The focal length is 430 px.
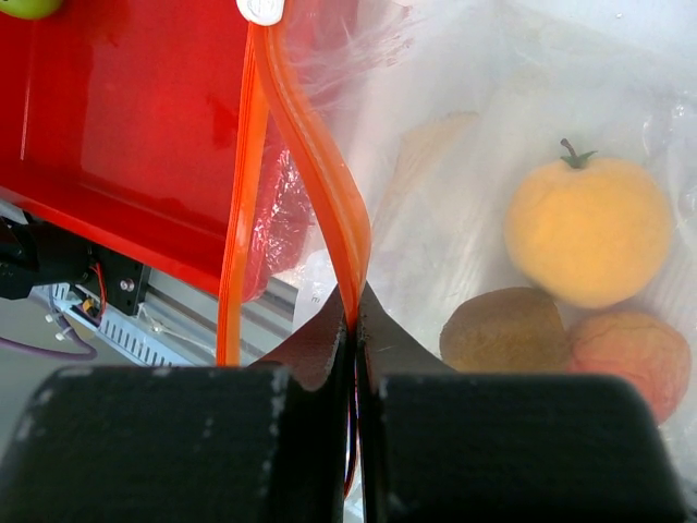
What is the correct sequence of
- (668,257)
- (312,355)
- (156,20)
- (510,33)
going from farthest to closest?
(156,20) → (510,33) → (668,257) → (312,355)

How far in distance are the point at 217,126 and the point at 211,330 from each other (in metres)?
0.192

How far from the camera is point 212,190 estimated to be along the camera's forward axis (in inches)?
15.71

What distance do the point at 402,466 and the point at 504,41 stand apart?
1.108 feet

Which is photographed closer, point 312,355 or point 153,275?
point 312,355

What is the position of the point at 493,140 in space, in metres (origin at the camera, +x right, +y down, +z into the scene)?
(0.114, -0.079, 0.303)

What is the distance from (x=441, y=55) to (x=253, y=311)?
26.2 cm

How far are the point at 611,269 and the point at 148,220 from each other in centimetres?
39.4

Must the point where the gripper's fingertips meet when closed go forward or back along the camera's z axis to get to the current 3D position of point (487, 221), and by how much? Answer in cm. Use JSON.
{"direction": "forward", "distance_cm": 16.1}

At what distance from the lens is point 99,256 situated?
1.478ft

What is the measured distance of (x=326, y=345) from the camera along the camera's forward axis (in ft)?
0.290

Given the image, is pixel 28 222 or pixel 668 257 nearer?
pixel 668 257

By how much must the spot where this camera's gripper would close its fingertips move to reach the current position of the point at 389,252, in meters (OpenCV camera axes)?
(0.042, -0.014, 0.189)

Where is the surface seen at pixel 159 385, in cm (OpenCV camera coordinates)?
(-1.3, 1.0, 3.1)

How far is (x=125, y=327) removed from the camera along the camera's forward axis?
0.444 m

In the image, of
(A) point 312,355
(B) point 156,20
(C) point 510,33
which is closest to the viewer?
(A) point 312,355

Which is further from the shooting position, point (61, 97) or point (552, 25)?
point (61, 97)

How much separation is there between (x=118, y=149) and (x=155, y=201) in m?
0.079

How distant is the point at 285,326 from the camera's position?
0.360m

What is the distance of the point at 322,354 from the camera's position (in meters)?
0.084

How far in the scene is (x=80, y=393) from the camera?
0.101 ft

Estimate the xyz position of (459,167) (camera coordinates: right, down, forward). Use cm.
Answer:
(9.2, -6.1, 31.4)

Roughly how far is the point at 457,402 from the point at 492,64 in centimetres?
32.7

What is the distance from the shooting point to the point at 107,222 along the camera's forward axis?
1.318 ft

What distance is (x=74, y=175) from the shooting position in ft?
1.586

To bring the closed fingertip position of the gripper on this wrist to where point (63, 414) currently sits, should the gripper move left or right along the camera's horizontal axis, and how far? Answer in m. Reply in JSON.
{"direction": "left", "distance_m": 0.019}

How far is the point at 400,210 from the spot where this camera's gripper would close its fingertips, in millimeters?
196
